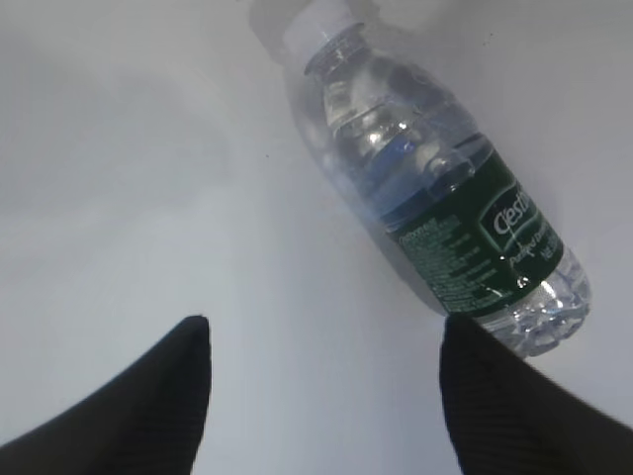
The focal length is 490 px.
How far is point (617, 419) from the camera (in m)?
0.27
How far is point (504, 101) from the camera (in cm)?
25.2
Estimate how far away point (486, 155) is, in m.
0.20
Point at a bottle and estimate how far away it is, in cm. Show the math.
Location: (413, 153)
Opposite edges: (379, 220), (482, 134)
Span in the image = √((482 - 379)² + (220 - 134)²) = 134 px
Real span ≈ 5.7 cm
Distance from the camera = focal length · real span / span in the image = 490 · 5.7 / 134 = 20.8 cm
